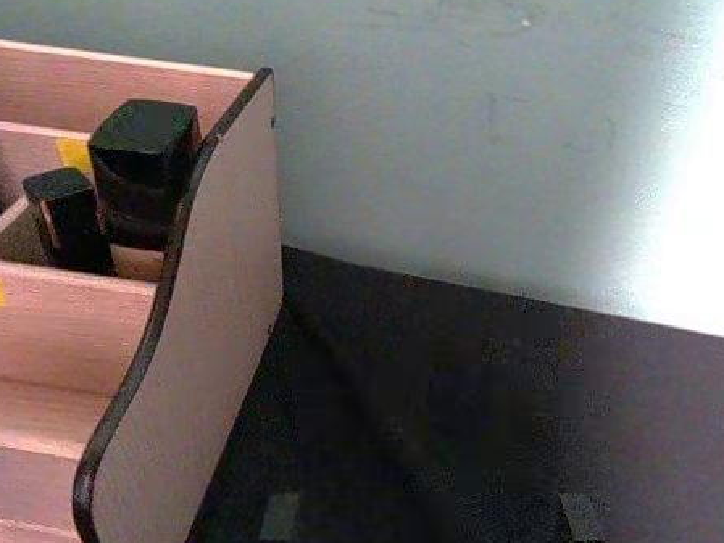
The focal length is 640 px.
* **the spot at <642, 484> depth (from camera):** 28 cm.
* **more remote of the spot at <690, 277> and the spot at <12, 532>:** The spot at <690, 277>.
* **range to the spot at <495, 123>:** 34 cm.
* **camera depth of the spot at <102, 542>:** 18 cm.
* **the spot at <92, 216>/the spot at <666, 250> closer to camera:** The spot at <92, 216>.
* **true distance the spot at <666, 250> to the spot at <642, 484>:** 15 cm.
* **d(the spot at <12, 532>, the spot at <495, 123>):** 29 cm.
